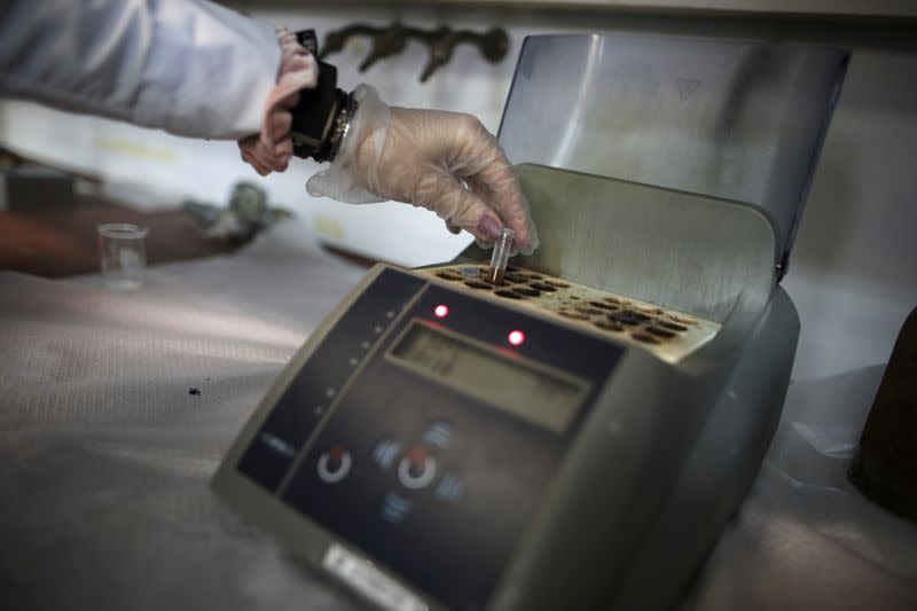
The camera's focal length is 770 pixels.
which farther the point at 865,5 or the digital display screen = point at 865,5
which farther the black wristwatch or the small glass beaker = small glass beaker
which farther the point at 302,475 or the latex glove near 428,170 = latex glove near 428,170
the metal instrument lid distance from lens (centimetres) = 56
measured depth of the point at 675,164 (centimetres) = 55
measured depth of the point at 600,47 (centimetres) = 59
